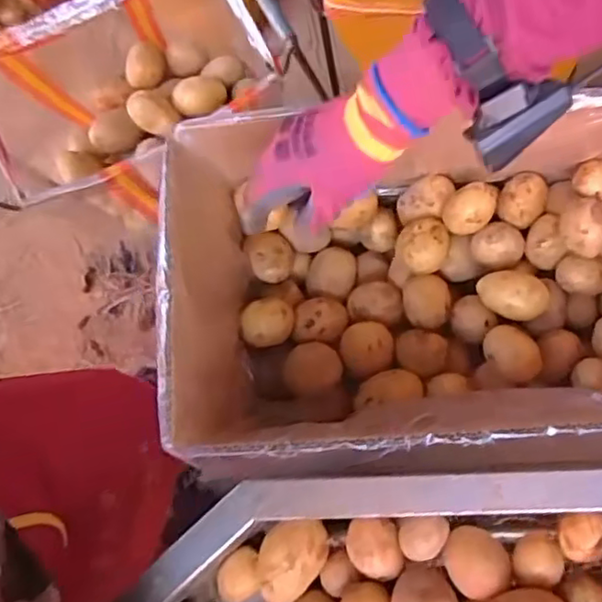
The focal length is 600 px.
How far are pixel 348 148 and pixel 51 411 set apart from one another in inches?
16.27

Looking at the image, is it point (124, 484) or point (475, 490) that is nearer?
point (475, 490)

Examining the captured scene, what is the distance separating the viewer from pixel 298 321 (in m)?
0.581

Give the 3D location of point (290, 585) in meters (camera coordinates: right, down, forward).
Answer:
(0.002, 0.186, 0.424)

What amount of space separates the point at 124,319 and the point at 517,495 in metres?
1.048

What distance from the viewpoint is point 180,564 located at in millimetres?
424

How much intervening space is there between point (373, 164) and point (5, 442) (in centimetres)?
38.5

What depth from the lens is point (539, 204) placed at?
551mm

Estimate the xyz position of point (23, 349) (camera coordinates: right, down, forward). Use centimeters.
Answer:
(-51.3, 8.6, 137.4)

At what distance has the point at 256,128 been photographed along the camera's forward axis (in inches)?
19.46

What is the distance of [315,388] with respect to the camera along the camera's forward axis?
0.562m

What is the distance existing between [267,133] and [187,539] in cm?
29.9

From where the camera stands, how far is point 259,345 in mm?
571

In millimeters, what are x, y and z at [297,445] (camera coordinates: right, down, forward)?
(6, 97, 433)

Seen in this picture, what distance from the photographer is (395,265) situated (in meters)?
0.600

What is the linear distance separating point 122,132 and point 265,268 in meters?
0.372

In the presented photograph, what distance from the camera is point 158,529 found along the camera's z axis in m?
0.862

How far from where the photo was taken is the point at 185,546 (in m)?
0.427

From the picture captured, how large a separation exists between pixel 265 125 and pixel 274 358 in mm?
206
